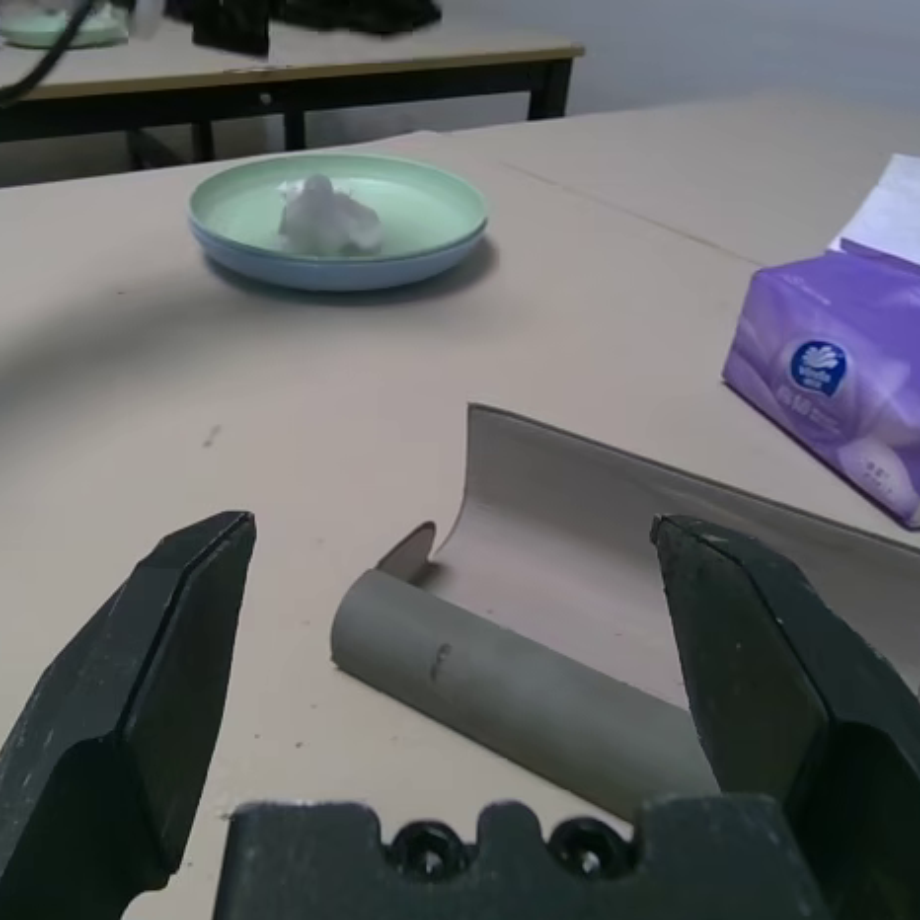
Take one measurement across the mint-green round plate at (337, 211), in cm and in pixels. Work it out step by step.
Real size ≈ 18.4 cm
Opposite edges: (190, 211), (486, 211)
Size in pixels = 486 - 190 = 296 px
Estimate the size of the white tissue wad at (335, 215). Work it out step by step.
Real size ≈ 5.5 cm
Opposite edges: (283, 215), (376, 215)
Size in pixels = 376 - 283 = 93 px
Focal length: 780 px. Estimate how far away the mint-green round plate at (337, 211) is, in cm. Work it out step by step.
Distance from the camera = focal length · real size / size in pixels = 780 · 18.4 / 296 = 48.5 cm
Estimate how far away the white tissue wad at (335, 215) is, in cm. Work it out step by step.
Distance from the camera = focal length · real size / size in pixels = 780 · 5.5 / 93 = 46.1 cm
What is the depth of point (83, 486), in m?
0.29
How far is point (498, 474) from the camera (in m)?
0.27
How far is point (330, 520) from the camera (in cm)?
28.2
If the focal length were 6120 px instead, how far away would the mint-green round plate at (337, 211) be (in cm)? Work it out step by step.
Distance from the camera = focal length · real size / size in pixels = 6120 · 18.4 / 296 = 380.4 cm
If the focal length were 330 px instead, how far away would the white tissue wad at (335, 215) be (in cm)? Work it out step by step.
Distance from the camera = focal length · real size / size in pixels = 330 · 5.5 / 93 = 19.5 cm
